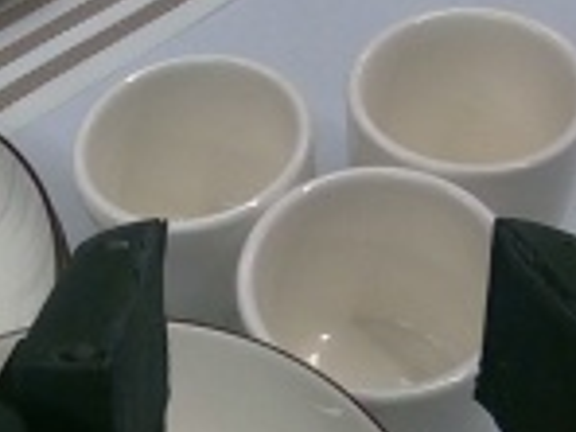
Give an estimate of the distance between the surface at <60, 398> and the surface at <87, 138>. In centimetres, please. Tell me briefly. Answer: Somewhere around 16.0 centimetres.
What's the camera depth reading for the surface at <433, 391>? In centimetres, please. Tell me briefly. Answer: Looks like 17.1 centimetres.
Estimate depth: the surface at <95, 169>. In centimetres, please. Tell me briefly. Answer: Somewhere near 22.3 centimetres.
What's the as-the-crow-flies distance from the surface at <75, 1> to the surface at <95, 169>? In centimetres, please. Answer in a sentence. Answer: It comes to 17.4 centimetres.
